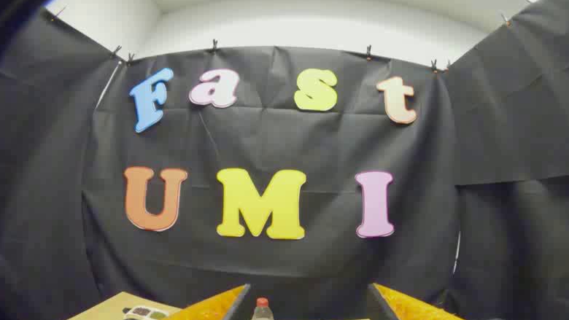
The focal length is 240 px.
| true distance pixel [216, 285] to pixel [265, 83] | 40.7 in |
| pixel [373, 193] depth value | 35.3 in |
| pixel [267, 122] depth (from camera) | 38.9 in |
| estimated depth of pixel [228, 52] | 42.7 in |
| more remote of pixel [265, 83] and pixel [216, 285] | pixel [265, 83] |
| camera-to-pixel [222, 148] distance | 37.9 in |
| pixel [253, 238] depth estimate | 34.6 in |
